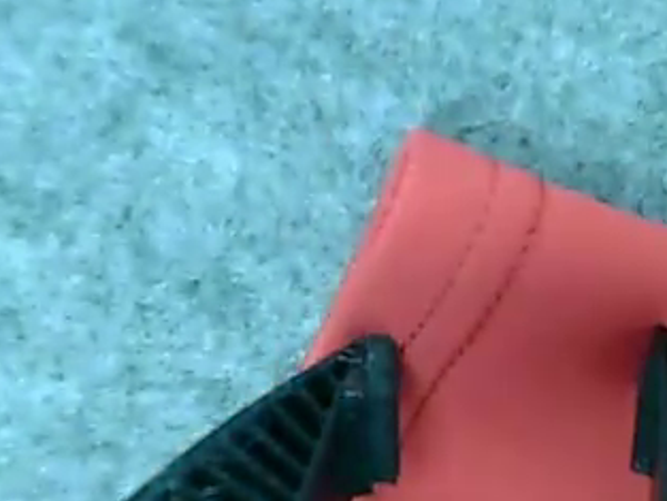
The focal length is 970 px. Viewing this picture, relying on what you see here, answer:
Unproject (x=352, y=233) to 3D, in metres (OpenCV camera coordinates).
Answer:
(0.002, -0.002, 0.125)

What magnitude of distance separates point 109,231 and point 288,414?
0.034m

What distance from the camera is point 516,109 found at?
119mm

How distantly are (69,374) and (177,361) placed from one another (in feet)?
0.046

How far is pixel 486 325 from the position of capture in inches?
4.74

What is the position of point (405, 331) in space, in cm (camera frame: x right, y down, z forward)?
(0.9, 1.0, 12.2)

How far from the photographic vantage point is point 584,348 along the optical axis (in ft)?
0.397

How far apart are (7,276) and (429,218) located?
0.177 feet

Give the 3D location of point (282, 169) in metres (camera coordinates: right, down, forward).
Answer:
(-0.006, -0.010, 0.122)

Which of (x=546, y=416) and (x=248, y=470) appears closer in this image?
(x=248, y=470)

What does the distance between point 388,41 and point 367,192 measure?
0.063 ft

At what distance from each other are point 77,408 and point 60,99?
0.041 m

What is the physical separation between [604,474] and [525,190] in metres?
0.043

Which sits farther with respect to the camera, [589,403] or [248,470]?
[589,403]

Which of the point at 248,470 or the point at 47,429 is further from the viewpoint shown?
the point at 47,429

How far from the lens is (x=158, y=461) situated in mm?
135

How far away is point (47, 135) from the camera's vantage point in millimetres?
121

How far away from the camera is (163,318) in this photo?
0.129 m

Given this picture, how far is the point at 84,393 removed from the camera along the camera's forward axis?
132 millimetres

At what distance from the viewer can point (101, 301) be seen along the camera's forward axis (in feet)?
0.420

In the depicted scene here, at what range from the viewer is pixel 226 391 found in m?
0.132
